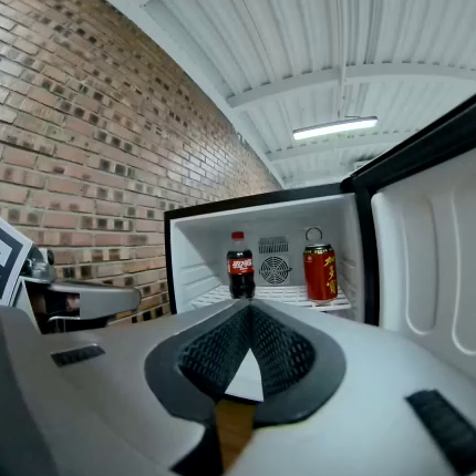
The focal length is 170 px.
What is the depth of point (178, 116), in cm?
93.5
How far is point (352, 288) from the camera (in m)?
0.26
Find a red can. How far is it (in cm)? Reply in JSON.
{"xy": [319, 272], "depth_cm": 30.4}
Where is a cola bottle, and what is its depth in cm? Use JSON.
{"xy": [240, 266], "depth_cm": 35.9}
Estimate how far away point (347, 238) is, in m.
0.28
